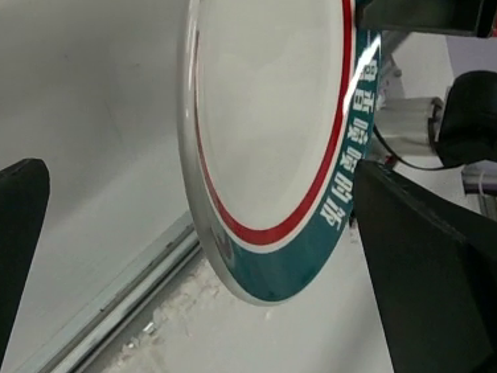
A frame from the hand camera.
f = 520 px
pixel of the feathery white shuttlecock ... No feathery white shuttlecock visible
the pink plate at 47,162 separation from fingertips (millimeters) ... Not in the image
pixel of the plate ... 275,53
